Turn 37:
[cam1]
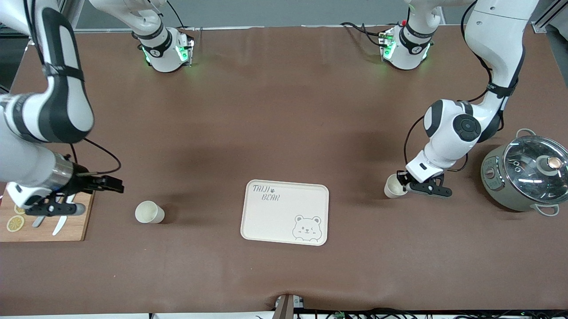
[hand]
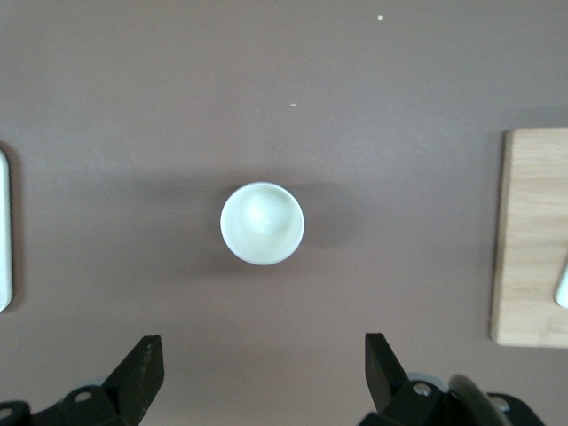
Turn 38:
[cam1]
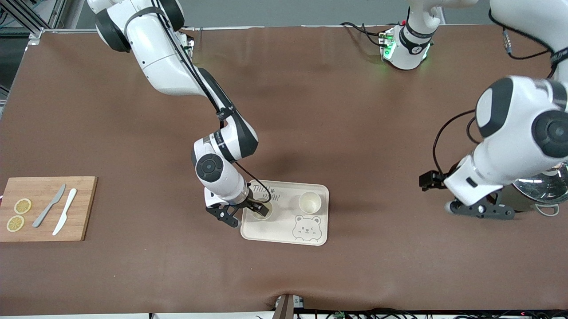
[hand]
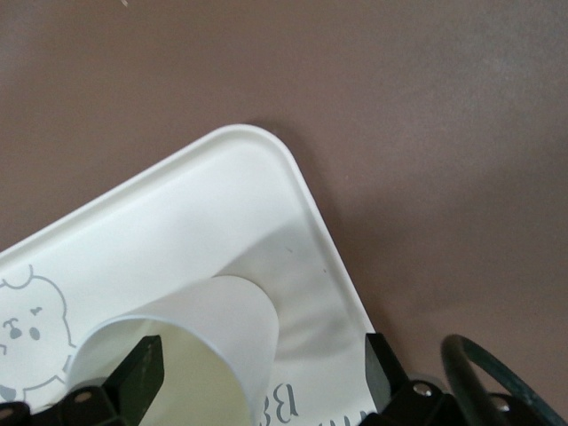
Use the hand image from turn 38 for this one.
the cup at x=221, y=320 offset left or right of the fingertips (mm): left: 17
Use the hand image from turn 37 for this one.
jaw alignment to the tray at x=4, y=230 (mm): left: 334, up: 10
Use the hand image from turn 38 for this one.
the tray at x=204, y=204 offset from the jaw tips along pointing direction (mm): 43
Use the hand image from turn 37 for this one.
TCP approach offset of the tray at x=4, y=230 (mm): 261
